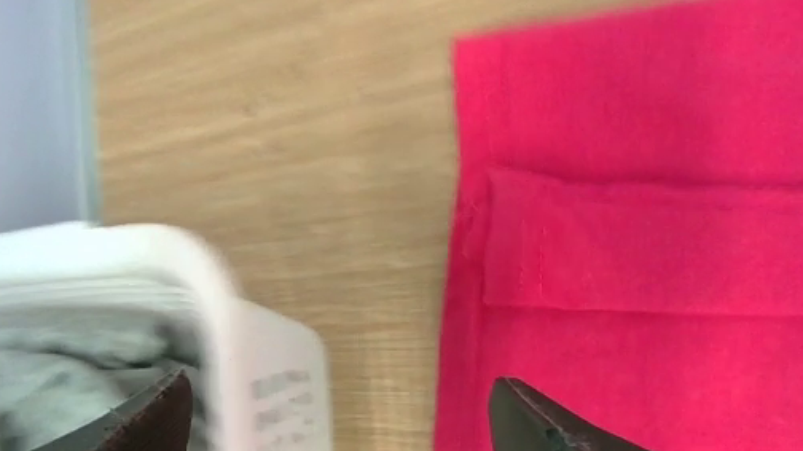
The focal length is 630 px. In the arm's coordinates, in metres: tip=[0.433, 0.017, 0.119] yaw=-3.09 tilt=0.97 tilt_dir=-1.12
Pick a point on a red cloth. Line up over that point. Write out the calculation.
Red cloth: pixel (661, 233)
Spot straight below the gripper: (484, 355)
Gap right in the picture ~ 0.063 m
Gap up in the picture ~ 0.044 m
Picture right, in the arm's axes = (cos(yaw), sin(yaw)) = (cos(-3.09), sin(-3.09)) = (-0.999, -0.052)
Picture up, in the arm's axes = (-sin(yaw), cos(yaw)) = (0.052, -0.999)
Move = gap right * picture right + gap up * picture up = 0.063 * (-0.999, -0.052) + 0.044 * (0.052, -0.999) = (-0.061, -0.047) m
Target = tip + move = (0.433, 0.017) + (-0.061, -0.047) = (0.372, -0.030) m
Length of the move = sqrt((-0.061)**2 + (-0.047)**2) = 0.077 m
Lined up before the move (within 0.02 m)? 0.077 >= 0.02, so no
